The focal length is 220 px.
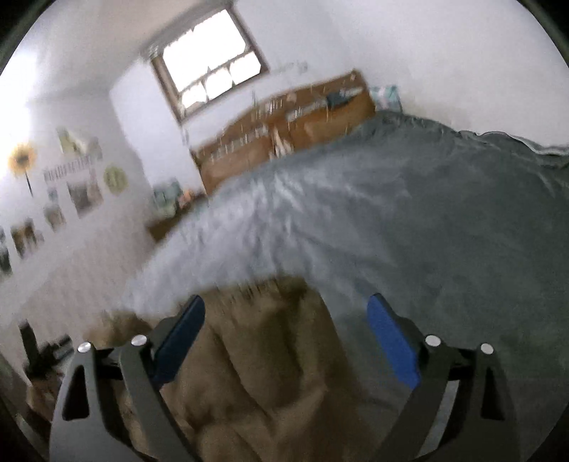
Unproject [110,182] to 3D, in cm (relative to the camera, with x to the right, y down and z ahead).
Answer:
(-175.3, -55.4, 164.0)

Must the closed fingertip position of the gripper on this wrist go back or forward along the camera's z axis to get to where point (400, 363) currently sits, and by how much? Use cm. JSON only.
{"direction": "back", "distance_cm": 6.0}

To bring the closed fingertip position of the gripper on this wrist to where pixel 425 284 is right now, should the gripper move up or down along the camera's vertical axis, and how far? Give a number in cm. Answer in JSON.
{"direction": "down", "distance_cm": 3.2}

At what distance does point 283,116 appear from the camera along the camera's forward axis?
1.71 metres

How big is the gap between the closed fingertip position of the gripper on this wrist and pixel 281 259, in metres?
0.40

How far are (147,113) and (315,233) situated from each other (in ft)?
7.90

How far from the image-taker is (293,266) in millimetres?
482

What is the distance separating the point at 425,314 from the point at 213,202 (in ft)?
5.31

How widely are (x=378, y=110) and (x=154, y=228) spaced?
2329 millimetres

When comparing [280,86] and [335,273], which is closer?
[335,273]

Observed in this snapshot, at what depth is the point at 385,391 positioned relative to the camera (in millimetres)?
177

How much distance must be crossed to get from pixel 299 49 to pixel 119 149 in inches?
83.57

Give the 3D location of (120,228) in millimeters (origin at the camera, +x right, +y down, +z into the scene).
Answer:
(-1578, -87, 1686)

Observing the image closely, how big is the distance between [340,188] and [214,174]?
5.113 feet

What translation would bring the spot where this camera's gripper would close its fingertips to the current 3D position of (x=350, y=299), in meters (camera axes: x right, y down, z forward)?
(0.101, 0.060, 0.196)

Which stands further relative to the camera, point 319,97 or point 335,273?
point 319,97

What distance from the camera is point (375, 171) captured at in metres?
0.72

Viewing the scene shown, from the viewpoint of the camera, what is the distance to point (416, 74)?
754mm

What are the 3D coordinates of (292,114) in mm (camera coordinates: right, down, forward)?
(68, -1062, 1688)

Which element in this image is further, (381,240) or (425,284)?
(381,240)

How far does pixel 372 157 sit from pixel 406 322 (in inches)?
36.91

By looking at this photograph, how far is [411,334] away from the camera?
7.3cm

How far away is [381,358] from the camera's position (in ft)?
0.71

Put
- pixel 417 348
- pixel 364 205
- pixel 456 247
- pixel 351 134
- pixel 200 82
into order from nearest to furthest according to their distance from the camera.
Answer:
pixel 417 348
pixel 456 247
pixel 364 205
pixel 351 134
pixel 200 82

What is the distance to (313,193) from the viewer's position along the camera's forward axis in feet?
2.73

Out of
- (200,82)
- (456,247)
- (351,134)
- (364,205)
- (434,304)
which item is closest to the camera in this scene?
(434,304)

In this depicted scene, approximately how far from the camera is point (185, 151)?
6.503 feet
